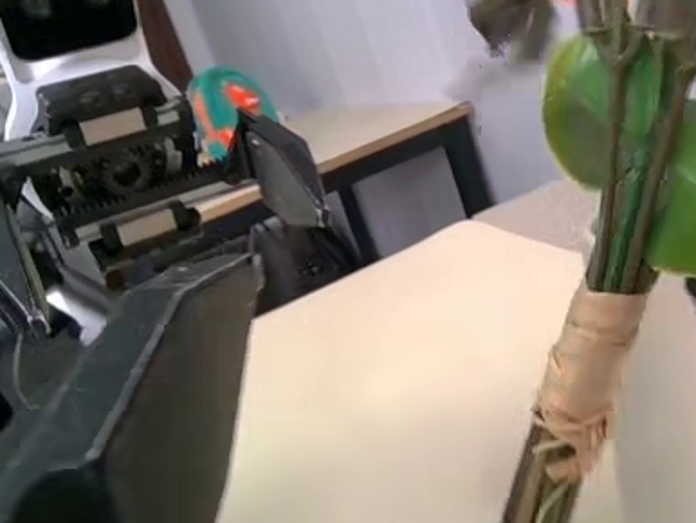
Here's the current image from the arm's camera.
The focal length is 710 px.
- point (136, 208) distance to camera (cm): 24.1
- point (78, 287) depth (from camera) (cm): 23.3
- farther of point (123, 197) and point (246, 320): point (123, 197)
